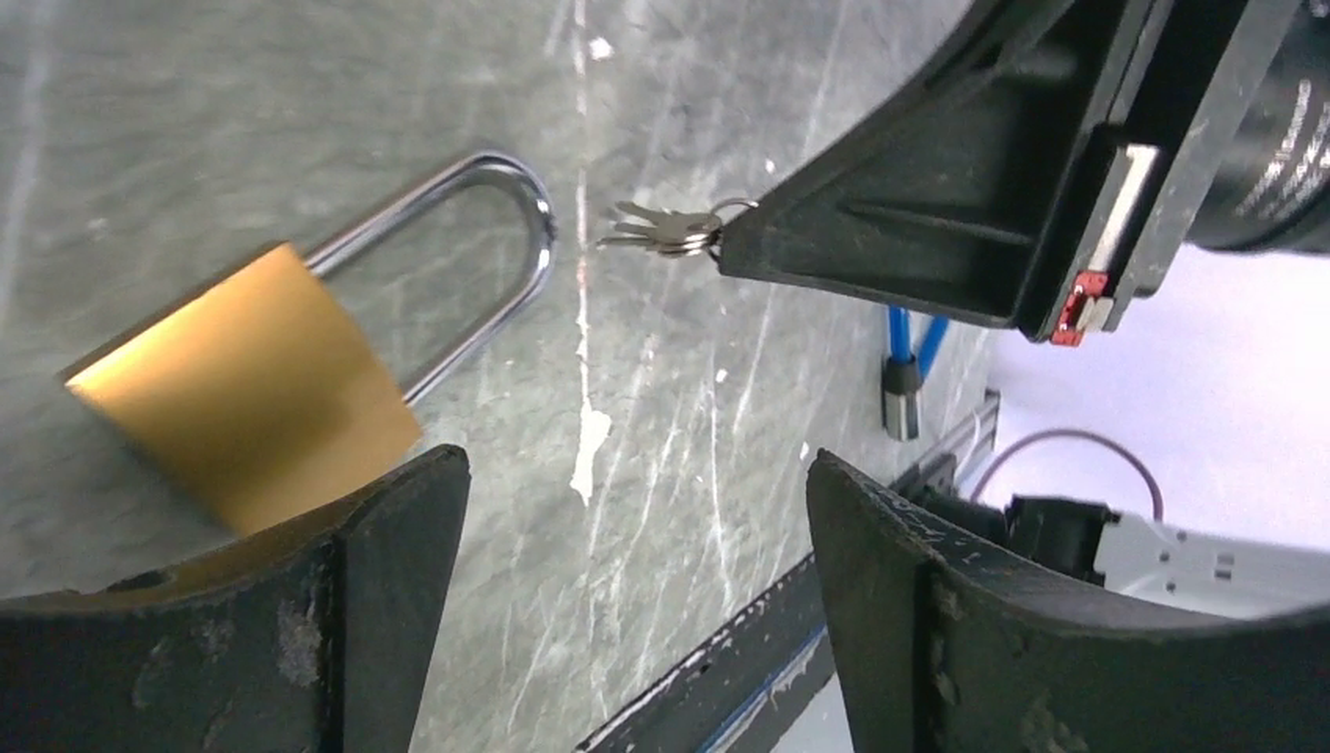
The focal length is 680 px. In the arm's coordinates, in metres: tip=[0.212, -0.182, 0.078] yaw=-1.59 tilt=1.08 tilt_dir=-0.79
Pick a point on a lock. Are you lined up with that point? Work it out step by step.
Lock: at (247, 388)
Where the gripper would land if it went straight down: (447, 409)
Offset right in the picture ≈ -0.057 m
Offset up in the picture ≈ 0.018 m
Picture right, in the arm's axes = (cos(yaw), sin(yaw)) = (cos(-1.59), sin(-1.59)) = (-0.019, -1.000)
Picture up, in the arm's axes = (-sin(yaw), cos(yaw)) = (1.000, -0.019)
Move = offset right × picture right + offset up × picture up = -0.057 × (-0.019, -1.000) + 0.018 × (1.000, -0.019) = (0.019, 0.057) m
New position = tip + move = (0.212, -0.182) + (0.019, 0.057) = (0.231, -0.125) m
Length of the move = √(0.019² + 0.057²) = 0.060 m
Lined up (within 0.02 m)? 0.060 ≥ 0.02, so no
